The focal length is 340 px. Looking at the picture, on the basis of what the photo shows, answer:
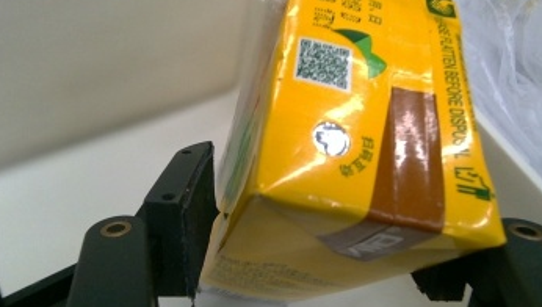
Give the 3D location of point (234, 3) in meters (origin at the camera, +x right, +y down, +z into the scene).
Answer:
(-0.016, -0.063, 0.145)

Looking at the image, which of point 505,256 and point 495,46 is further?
point 495,46

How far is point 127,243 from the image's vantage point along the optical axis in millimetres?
65

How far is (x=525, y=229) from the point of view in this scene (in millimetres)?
71

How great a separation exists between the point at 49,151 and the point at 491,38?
10.21 inches

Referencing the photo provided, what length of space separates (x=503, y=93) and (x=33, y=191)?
25.5 centimetres

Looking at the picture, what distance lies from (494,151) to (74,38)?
142mm

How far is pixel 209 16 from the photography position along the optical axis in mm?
143

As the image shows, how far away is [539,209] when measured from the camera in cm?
9.9

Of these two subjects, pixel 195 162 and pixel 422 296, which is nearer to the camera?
pixel 195 162

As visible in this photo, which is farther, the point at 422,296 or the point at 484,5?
the point at 484,5

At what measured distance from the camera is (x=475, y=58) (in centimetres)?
22.1

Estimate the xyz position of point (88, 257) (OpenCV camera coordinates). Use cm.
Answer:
(-3.4, 1.9, 6.1)

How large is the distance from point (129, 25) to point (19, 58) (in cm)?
3.8

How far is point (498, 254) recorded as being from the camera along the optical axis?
0.065m

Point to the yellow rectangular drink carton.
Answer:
[353, 133]

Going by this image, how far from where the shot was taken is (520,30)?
217 millimetres

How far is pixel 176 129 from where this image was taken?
16.8 centimetres
